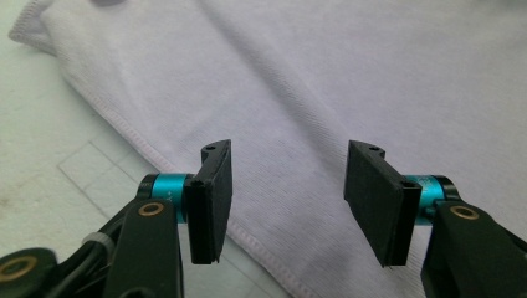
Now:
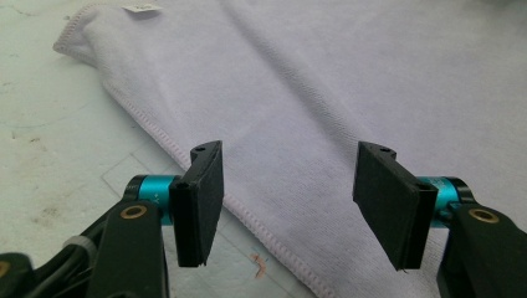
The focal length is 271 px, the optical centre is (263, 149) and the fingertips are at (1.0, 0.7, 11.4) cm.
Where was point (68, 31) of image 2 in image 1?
[24, 18]
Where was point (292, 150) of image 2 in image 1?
[254, 133]
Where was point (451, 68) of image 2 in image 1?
[420, 47]
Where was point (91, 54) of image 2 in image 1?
[49, 42]
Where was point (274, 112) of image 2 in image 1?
[237, 95]
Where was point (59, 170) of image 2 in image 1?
[12, 161]
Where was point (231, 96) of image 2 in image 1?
[195, 80]
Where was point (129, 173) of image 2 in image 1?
[87, 161]
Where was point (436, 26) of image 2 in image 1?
[406, 6]
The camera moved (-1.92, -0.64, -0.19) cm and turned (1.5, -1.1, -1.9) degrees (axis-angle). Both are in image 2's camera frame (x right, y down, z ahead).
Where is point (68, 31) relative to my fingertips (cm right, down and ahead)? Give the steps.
In image 1: (24, 18)
Lens distortion: small
Corrected for the turn = (24, 18) rotated by (-1.5, 1.1, 1.9) degrees = (40, 21)
Shift in x = 40 − 68 = -28 px
Pixels from centre = 40 − 263 = -223 px
Depth = (focal length × move right − pixels from centre × move ahead) / shift = (271 × (-1.92) − (-223) × (-0.19)) / (-28) = (-520.32 − 42.37) / (-28) = -562.69 / (-28) = 20.1 cm
Right of the camera = (x − centre x) × depth / focal length = (68 − 263) × 20.1 / 271 = -14.5 cm
Down from the camera = (y − centre y) × depth / focal length = (31 − 149) × 20.1 / 271 = -8.8 cm
From the fingertips = (right, down, depth) − fingertips = (-14.5, -8.8, 20.1) − (1.0, 0.7, 11.4) = (-15.5, -9.5, 8.7) cm
Between the fingers? no
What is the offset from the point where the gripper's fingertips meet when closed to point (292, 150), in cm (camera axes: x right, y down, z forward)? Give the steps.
In image 1: (254, 133)
Lens distortion: small
Corrected for the turn = (254, 133) rotated by (-1.5, 1.1, 1.9) degrees = (260, 140)
Shift in x = 260 − 292 = -32 px
Pixels from centre = 260 − 263 = -3 px
Depth = (focal length × move right − pixels from centre × move ahead) / shift = (271 × (-1.92) − (-3) × (-0.19)) / (-32) = (-520.32 − 0.57) / (-32) = -520.89 / (-32) = 16.3 cm
Right of the camera = (x − centre x) × depth / focal length = (292 − 263) × 16.3 / 271 = 1.7 cm
Down from the camera = (y − centre y) × depth / focal length = (150 − 149) × 16.3 / 271 = 0.1 cm
From the fingertips = (right, down, depth) − fingertips = (1.7, 0.1, 16.3) − (1.0, 0.7, 11.4) = (0.7, -0.6, 4.9) cm
Between the fingers? no
